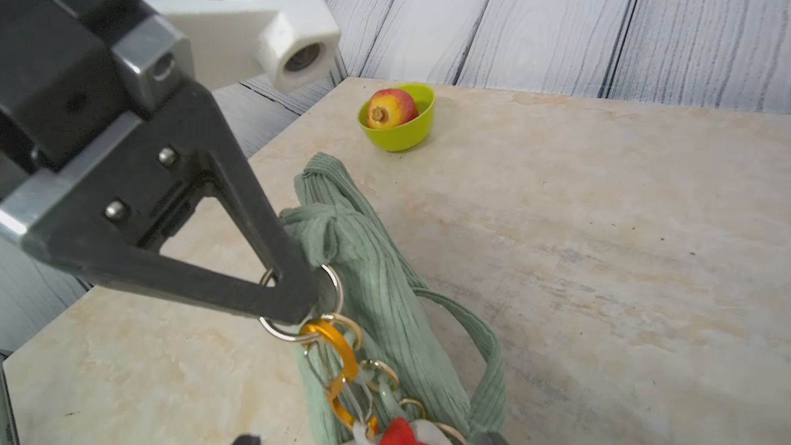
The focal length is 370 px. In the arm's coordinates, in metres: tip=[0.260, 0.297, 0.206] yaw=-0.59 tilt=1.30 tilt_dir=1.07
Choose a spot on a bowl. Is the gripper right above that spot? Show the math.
Bowl: at (399, 140)
Going straight down, the gripper lands: below the picture
Error right in the picture ≈ -0.007 m
Error up in the picture ≈ 0.381 m
Picture right, in the arm's axes = (cos(yaw), sin(yaw)) = (cos(-0.59), sin(-0.59)) = (0.831, -0.556)
Picture up, in the arm's axes = (-sin(yaw), cos(yaw)) = (0.556, 0.831)
Move = error right * picture right + error up * picture up = -0.007 * (0.831, -0.556) + 0.381 * (0.556, 0.831) = (0.206, 0.321) m
New position = tip + move = (0.260, 0.297) + (0.206, 0.321) = (0.466, 0.618) m
Distance to move = sqrt(0.206^2 + 0.321^2) = 0.381 m
Lined up (within 0.02 m)? 0.381 >= 0.02, so no
